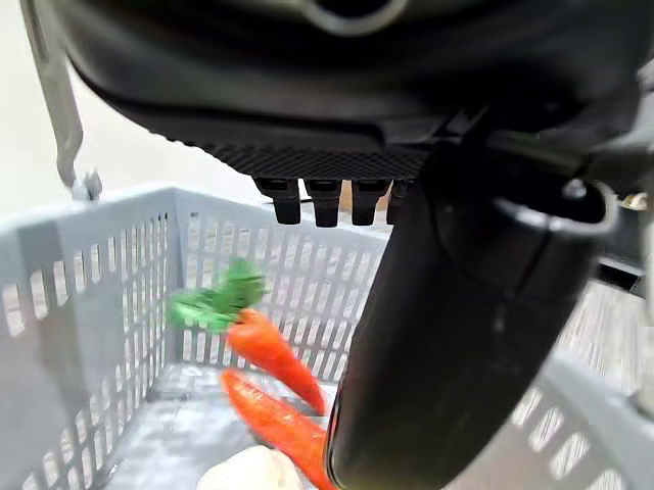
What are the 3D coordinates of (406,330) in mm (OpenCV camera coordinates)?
(13, 15, 62)

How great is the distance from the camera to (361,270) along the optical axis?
317mm

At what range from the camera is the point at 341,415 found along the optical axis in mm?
88

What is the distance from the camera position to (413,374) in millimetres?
65

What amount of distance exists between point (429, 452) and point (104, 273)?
0.710ft

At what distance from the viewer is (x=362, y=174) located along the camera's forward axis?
81 mm

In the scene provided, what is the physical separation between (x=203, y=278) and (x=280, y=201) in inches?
7.49

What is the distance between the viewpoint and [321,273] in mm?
312

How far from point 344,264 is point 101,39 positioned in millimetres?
274

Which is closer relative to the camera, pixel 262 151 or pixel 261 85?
pixel 261 85

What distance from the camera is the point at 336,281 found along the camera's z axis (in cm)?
31.7

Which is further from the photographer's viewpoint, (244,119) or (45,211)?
(45,211)

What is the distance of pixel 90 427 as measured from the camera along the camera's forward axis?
203 mm

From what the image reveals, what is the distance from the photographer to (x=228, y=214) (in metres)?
0.28

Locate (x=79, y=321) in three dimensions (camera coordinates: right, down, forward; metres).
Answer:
(-0.156, 0.038, 0.182)

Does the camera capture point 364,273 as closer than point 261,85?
No

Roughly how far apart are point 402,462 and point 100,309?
0.692 ft
